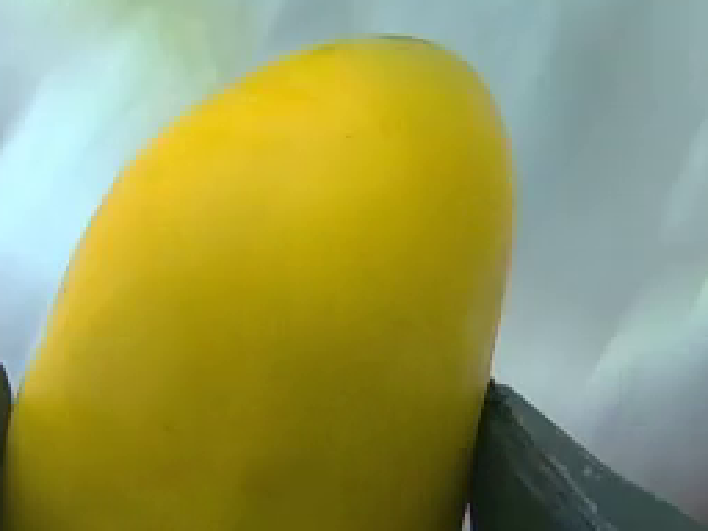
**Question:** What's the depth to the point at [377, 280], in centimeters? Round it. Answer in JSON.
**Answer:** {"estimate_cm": 12}

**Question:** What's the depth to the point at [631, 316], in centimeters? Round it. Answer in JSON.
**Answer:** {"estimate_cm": 41}

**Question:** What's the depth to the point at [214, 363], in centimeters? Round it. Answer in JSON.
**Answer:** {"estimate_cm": 11}

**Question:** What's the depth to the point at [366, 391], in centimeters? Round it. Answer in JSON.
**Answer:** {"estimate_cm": 12}

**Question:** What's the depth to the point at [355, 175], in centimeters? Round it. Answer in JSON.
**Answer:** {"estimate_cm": 12}

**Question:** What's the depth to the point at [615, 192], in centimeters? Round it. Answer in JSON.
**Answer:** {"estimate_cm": 41}

